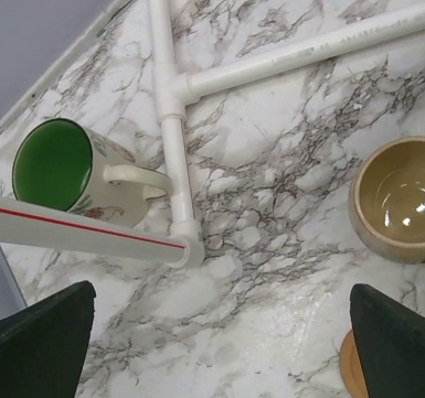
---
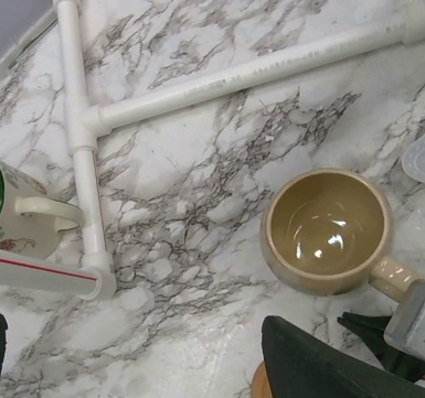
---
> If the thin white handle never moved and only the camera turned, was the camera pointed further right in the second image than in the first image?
yes
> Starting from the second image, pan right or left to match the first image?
left
